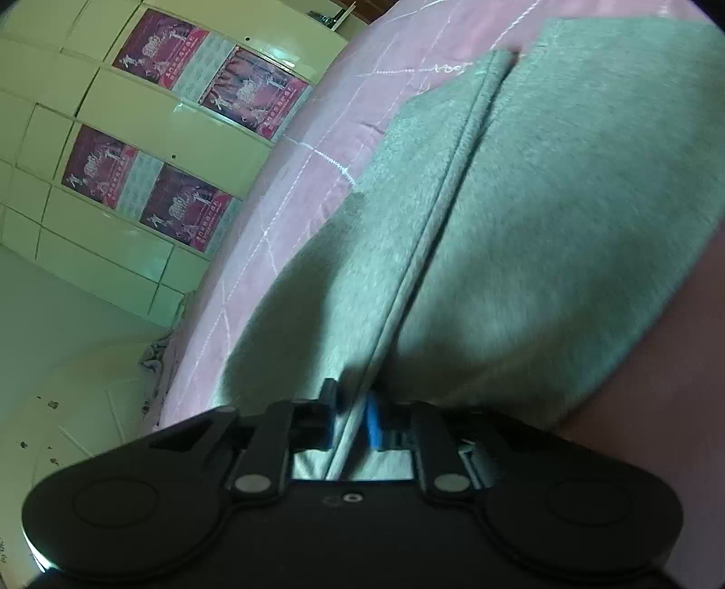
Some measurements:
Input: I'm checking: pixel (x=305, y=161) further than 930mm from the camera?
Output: No.
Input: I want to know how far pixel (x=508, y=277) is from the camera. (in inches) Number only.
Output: 4
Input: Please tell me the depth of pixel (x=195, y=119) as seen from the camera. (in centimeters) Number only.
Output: 141
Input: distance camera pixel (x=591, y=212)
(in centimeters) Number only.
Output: 8
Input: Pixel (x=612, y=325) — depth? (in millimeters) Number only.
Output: 74
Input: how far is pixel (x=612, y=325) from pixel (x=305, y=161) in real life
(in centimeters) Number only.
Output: 49
